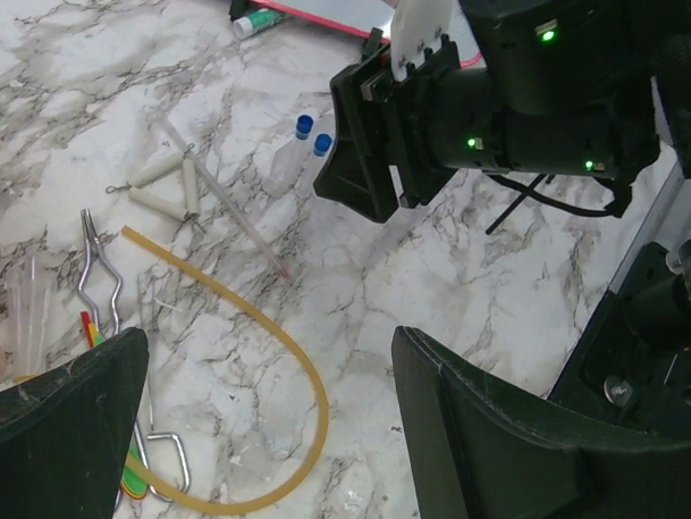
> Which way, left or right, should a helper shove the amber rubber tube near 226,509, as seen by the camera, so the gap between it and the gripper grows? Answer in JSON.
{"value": "left"}
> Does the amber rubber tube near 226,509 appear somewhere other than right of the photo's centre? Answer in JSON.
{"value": "yes"}
